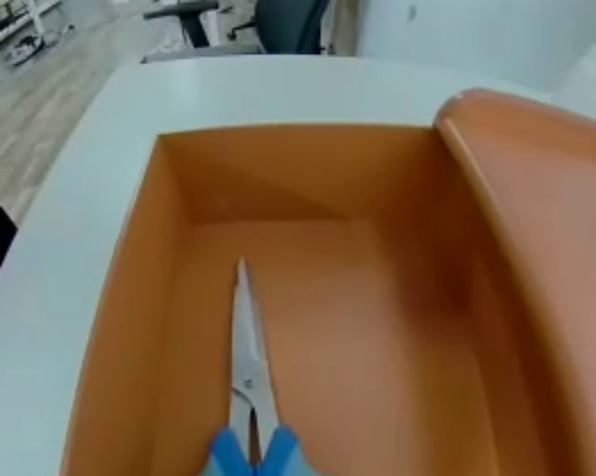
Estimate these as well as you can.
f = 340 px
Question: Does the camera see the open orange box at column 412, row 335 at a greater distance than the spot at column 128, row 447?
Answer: yes

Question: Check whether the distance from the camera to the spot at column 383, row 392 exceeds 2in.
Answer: yes

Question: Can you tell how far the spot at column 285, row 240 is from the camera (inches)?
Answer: It's 6.7in away.

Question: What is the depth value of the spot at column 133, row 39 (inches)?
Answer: About 104.8in from the camera.

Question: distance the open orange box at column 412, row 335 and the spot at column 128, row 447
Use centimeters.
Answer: Roughly 12.1cm.

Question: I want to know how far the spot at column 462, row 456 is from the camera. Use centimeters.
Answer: 10.7cm from the camera.

